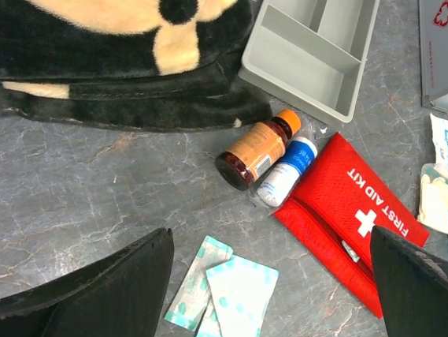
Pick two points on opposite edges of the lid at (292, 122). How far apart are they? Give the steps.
Real size ≈ 2.7 cm
Edge pixels: (282, 110), (298, 129)
Apparent size = sqrt((298 - 282)^2 + (129 - 110)^2) = 25 px
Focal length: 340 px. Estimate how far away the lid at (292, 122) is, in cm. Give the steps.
Distance = focal length * real size / apparent size = 340 * 2.7 / 25 = 36.7 cm
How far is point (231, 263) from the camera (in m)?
0.345
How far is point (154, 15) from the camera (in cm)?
25.8
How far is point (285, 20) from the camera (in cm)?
38.7
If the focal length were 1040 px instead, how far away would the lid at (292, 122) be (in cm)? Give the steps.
Distance = focal length * real size / apparent size = 1040 * 2.7 / 25 = 112.3 cm
